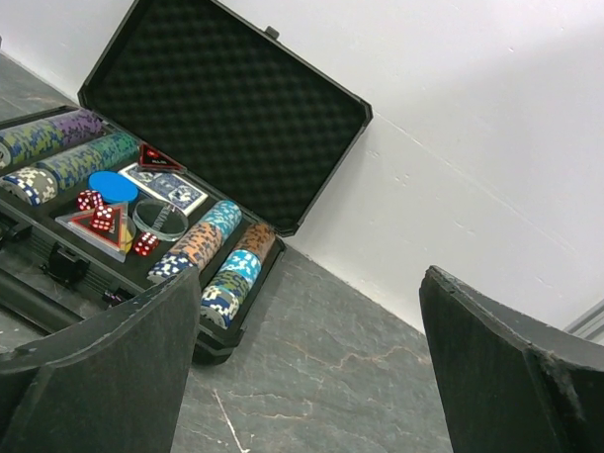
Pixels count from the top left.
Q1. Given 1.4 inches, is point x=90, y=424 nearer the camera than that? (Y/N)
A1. N.

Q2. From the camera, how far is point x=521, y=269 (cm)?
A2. Estimated at 62.5 centimetres.

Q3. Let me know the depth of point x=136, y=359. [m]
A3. Roughly 0.095 metres from the viewpoint.

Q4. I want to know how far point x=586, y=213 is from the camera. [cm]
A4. It's about 57.0 centimetres away.

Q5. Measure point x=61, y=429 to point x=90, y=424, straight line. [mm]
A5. Roughly 9 millimetres in a straight line.

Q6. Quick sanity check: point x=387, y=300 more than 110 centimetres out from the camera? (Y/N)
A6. N.

